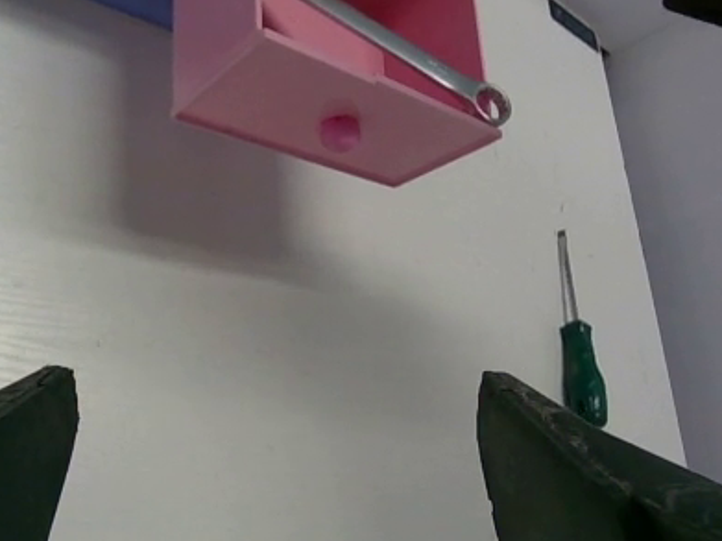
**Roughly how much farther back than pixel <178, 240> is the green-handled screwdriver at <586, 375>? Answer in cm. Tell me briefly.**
Something like 23.4cm.

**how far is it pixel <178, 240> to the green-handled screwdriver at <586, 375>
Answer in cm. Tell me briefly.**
approx 39.3cm

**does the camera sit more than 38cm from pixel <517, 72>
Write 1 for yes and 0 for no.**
1

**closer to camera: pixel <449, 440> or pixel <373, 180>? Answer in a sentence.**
Pixel <373, 180> is nearer the lens.

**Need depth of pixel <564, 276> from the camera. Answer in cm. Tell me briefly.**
Close to 70.3cm.

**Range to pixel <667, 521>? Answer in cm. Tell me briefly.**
Roughly 7.4cm from the viewpoint.

